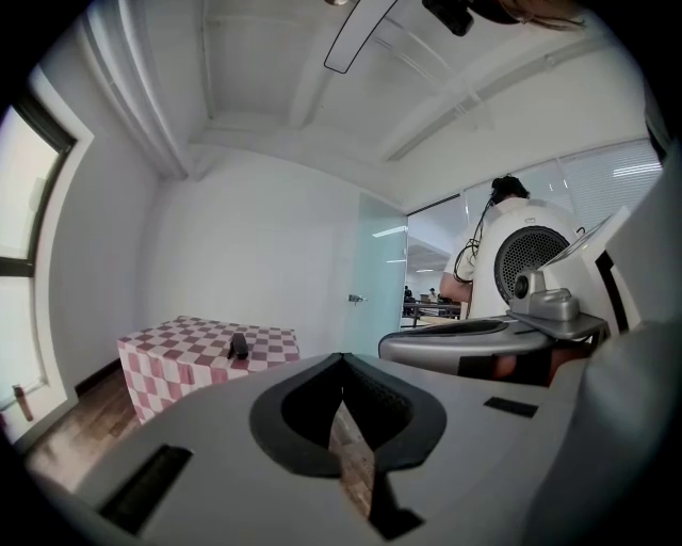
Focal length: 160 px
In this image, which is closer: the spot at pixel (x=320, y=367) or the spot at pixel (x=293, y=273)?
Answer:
the spot at pixel (x=320, y=367)
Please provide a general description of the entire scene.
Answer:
The photo shows a white-walled room through a wide-angle lens, with a gripper in the foreground and a table covered by a checkered cloth on the left. A small dark object rests on the table. On the right are a glass door, another grey and white device, and a person in a light-coloured top.
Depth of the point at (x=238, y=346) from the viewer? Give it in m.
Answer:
0.58 m
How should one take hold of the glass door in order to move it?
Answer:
Gently, by its handle.
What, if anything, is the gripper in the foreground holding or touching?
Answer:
The gripper does not appear to be holding or touching any object.
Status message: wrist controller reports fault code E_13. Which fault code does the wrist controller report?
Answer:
The wrist controller reports fault code E_13.
